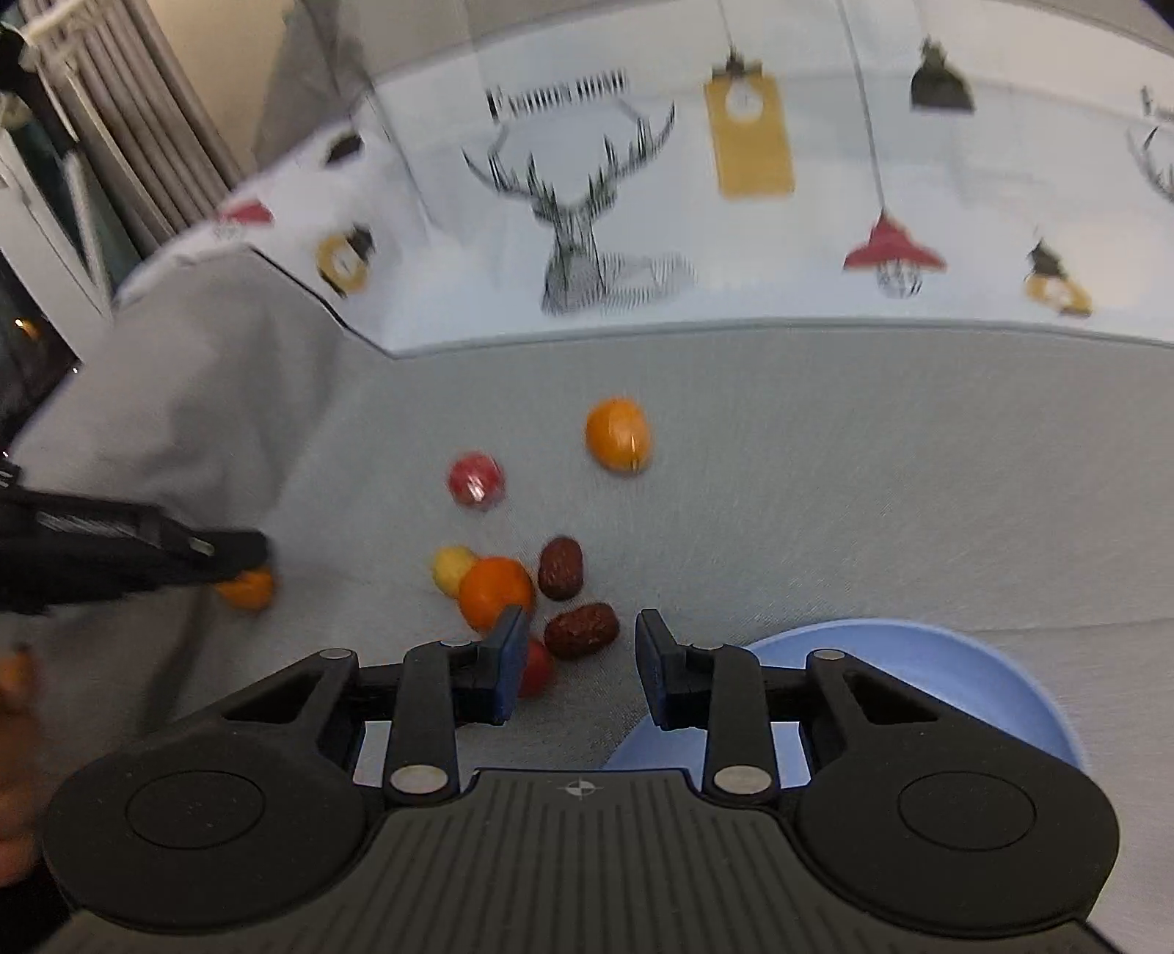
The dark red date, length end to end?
About 1.3 in
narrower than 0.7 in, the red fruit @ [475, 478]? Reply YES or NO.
NO
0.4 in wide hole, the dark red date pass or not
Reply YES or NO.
NO
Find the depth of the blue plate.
About 6.5 in
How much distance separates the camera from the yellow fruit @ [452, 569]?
About 10.3 in
